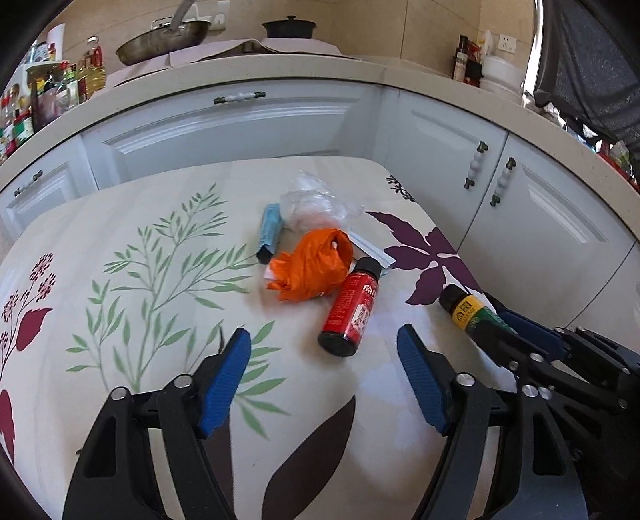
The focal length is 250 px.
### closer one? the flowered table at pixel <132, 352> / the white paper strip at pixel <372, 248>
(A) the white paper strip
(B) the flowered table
(B) the flowered table

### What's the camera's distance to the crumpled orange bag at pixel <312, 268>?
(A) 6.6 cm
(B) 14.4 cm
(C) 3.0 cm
(B) 14.4 cm

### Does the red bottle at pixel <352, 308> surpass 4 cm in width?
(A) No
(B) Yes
(A) No

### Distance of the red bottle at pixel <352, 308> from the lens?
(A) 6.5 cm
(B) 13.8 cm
(B) 13.8 cm

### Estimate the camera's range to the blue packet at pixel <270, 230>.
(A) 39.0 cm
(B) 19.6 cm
(B) 19.6 cm

